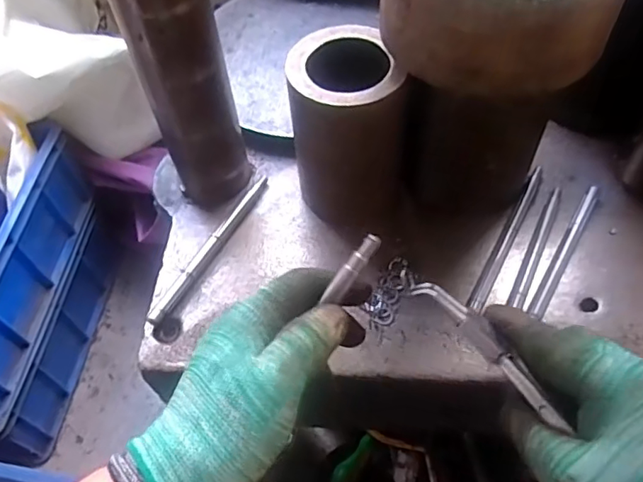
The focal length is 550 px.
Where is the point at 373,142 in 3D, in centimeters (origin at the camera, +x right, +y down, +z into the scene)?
(3.8, -7.2, 40.2)

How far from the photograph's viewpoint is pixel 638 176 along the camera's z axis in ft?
1.548

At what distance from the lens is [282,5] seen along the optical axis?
0.629 m

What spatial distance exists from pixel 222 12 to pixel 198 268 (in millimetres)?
329

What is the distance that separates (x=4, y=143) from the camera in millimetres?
763

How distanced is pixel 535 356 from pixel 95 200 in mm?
746

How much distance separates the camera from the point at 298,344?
27.4cm

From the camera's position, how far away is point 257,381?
0.261m

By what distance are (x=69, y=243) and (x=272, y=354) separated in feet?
2.203

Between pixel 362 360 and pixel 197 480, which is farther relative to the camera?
pixel 362 360

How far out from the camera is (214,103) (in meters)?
0.426

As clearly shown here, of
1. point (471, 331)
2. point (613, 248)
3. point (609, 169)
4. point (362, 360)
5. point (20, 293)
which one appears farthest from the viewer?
point (20, 293)

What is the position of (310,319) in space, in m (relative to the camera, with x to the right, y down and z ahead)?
(-0.006, 0.041, 0.287)

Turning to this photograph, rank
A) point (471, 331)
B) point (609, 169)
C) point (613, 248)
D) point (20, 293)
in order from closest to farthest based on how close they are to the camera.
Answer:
point (471, 331)
point (613, 248)
point (609, 169)
point (20, 293)

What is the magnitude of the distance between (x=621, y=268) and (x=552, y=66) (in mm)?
199

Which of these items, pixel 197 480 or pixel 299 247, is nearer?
pixel 197 480

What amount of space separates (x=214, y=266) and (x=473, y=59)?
256mm

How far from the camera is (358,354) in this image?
40.5 centimetres

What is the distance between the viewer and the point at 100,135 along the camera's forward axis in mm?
842

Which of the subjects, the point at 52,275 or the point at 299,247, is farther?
the point at 52,275

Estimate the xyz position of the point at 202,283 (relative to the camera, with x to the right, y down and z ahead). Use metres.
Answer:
(-0.097, 0.035, 0.446)

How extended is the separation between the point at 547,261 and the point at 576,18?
20.1 cm

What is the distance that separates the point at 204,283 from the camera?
1.466 ft
